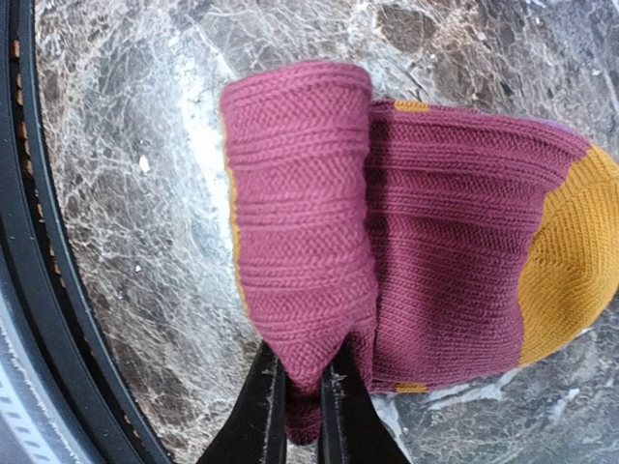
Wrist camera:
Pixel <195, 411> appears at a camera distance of 109 mm.
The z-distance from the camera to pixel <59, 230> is 101 mm.
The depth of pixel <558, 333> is 75 mm.
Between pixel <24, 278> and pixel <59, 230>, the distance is 36 mm.
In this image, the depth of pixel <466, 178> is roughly 69 mm.
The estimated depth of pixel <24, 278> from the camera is 107 mm.
